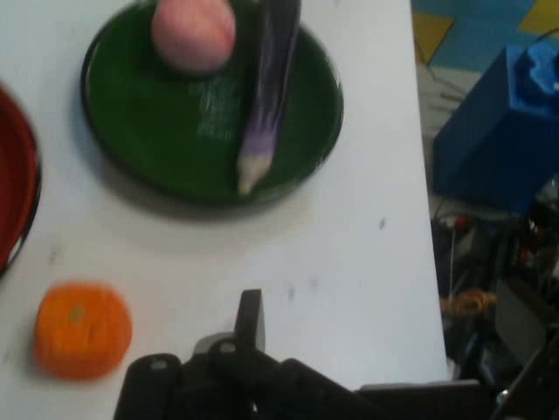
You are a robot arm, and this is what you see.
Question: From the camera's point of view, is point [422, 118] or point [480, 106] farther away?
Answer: Point [422, 118], it's more distant.

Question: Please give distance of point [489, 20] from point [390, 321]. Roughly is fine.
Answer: Approximately 105cm.

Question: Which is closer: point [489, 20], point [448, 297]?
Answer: Point [448, 297] is the nearer one.

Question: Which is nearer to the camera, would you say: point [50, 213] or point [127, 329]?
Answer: Pretty sure it's point [127, 329].

